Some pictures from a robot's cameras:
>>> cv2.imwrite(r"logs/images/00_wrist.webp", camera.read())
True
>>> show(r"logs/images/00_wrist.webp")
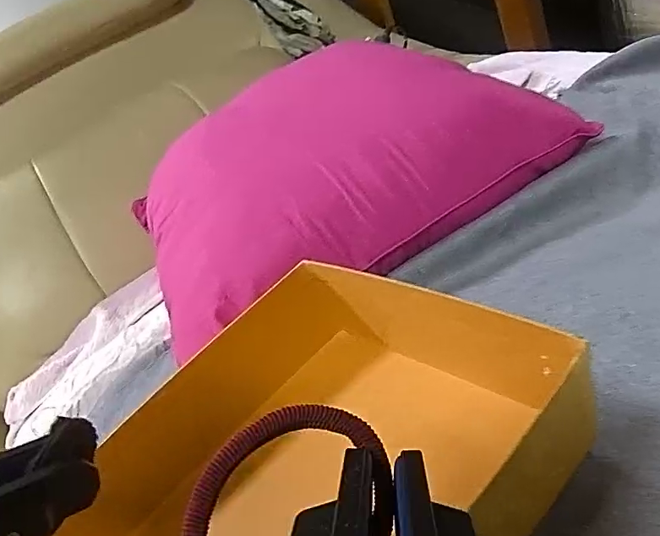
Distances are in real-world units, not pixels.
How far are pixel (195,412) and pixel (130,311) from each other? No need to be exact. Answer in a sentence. Pixel (195,412) and pixel (130,311) are 32 cm apart.
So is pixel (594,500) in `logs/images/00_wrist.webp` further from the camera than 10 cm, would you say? yes
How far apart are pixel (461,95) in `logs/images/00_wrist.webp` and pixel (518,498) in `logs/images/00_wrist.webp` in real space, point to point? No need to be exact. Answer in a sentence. A straight line from pixel (461,95) in `logs/images/00_wrist.webp` to pixel (518,498) in `logs/images/00_wrist.webp` would be 35 cm long.
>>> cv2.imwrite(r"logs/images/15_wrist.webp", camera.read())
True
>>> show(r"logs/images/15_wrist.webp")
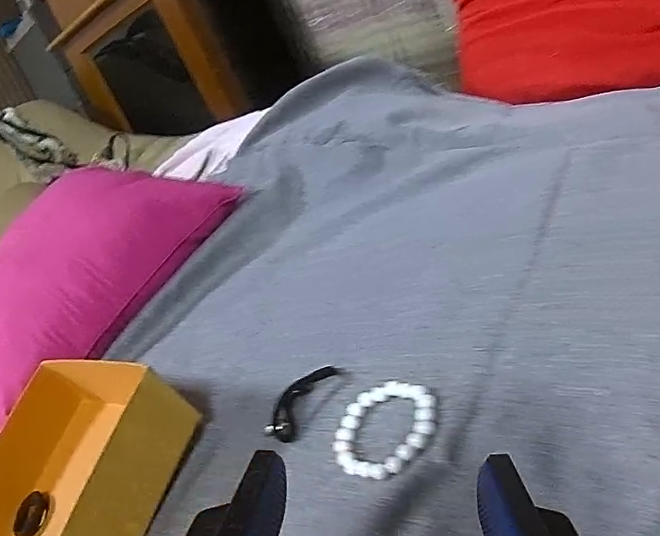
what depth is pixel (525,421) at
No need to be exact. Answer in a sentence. Pixel (525,421) appears at a camera distance of 25 cm.
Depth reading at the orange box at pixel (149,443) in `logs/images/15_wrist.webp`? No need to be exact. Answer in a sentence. Measured from the camera, the orange box at pixel (149,443) in `logs/images/15_wrist.webp` is 33 cm away.
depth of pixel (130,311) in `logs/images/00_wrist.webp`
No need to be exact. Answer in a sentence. The scene depth at pixel (130,311) in `logs/images/00_wrist.webp` is 58 cm.
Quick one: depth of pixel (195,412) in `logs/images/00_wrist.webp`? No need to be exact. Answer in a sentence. The picture puts pixel (195,412) in `logs/images/00_wrist.webp` at a depth of 30 cm.
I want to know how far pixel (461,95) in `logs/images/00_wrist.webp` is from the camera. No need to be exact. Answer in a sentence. From the look of it, pixel (461,95) in `logs/images/00_wrist.webp` is 43 cm from the camera.
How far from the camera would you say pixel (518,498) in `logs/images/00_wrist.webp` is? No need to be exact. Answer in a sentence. From the look of it, pixel (518,498) in `logs/images/00_wrist.webp` is 17 cm from the camera.
